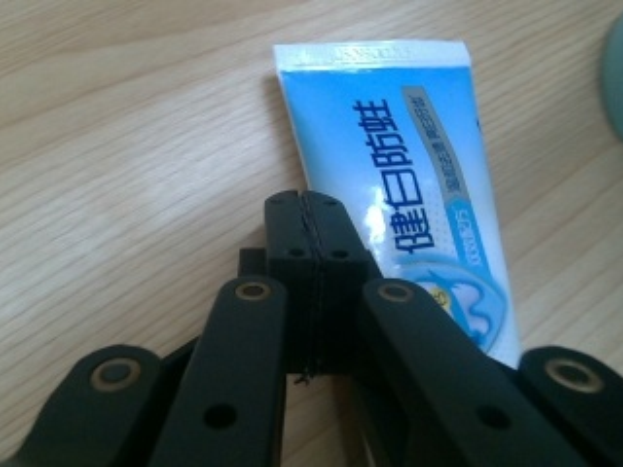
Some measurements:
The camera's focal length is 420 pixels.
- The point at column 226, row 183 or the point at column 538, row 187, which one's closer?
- The point at column 226, row 183
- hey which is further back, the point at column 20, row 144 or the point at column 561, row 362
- The point at column 20, row 144
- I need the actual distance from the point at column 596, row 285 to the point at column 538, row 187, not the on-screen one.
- ~36 mm
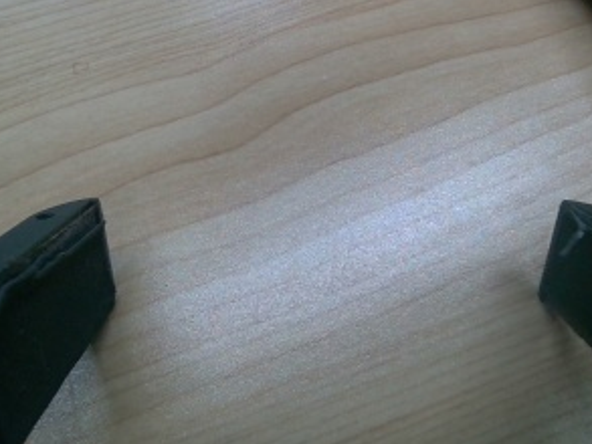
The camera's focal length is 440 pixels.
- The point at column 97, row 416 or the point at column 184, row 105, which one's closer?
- The point at column 97, row 416
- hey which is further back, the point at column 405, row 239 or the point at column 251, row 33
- The point at column 251, row 33
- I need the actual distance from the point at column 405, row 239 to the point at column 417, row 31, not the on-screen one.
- ~66 mm
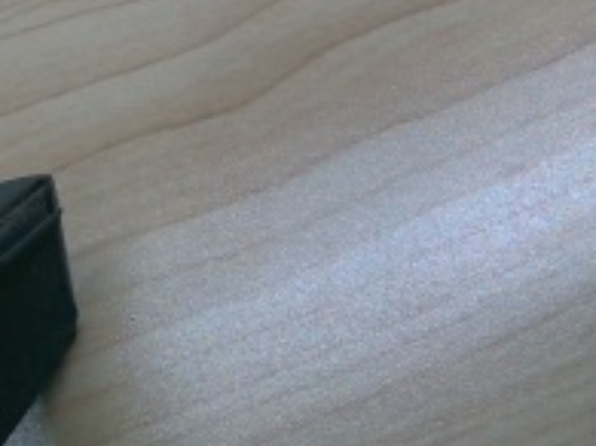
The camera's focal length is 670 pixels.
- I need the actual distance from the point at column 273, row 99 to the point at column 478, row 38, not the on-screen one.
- ~38 mm
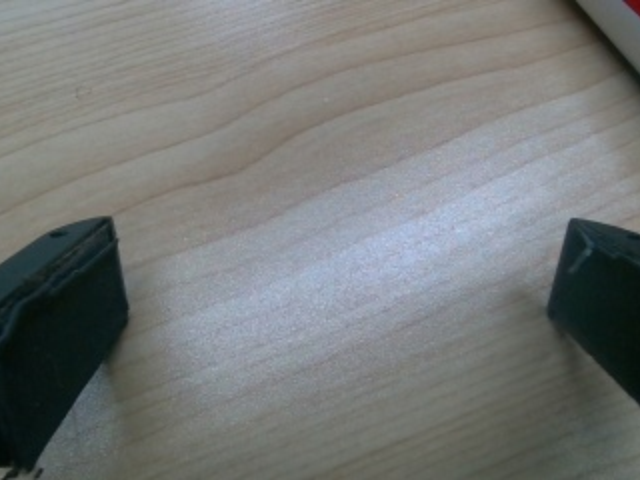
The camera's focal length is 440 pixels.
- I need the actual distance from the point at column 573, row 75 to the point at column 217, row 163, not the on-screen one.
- ~106 mm
